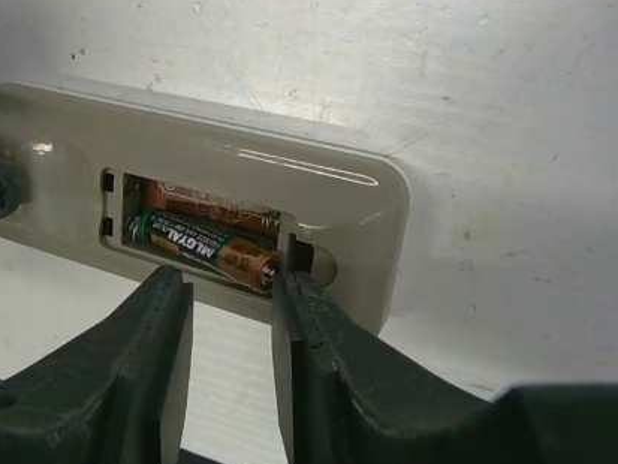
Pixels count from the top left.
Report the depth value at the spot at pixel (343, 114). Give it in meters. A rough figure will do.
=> 0.17
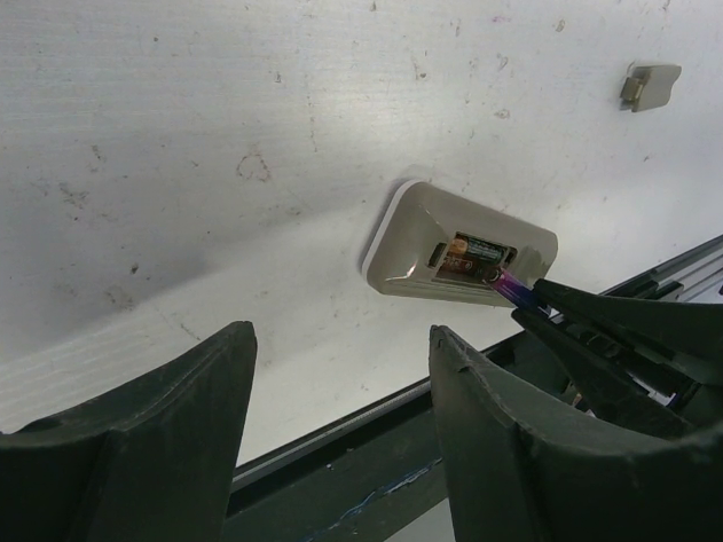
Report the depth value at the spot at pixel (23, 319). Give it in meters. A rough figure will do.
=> 0.14
